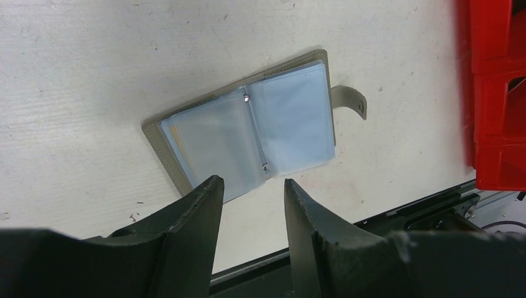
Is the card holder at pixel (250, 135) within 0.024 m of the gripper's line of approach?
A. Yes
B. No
B. No
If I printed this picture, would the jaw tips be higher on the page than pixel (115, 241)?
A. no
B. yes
B. yes
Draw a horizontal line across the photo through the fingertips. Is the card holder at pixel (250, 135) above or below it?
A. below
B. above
B. above
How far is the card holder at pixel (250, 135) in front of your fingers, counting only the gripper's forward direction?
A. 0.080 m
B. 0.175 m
A. 0.080 m
